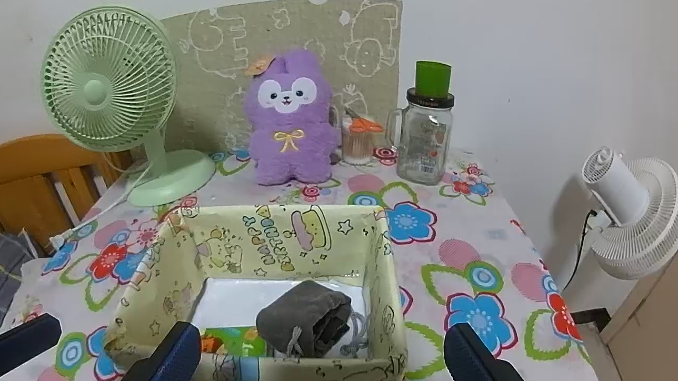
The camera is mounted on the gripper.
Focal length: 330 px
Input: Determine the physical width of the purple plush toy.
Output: Something like 12.1 cm.
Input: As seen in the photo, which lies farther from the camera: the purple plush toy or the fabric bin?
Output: That's the purple plush toy.
